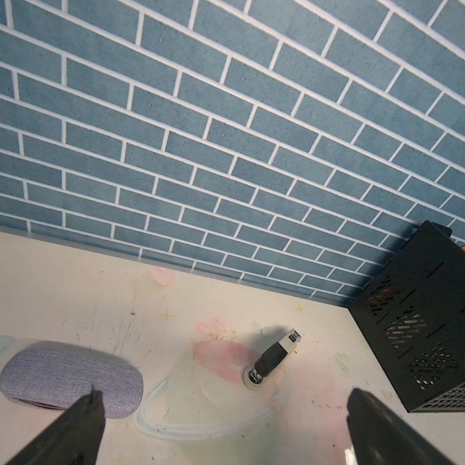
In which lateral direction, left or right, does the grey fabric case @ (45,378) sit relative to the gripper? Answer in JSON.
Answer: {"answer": "left"}
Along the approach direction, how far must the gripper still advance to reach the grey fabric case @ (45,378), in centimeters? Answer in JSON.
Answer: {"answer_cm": 15}
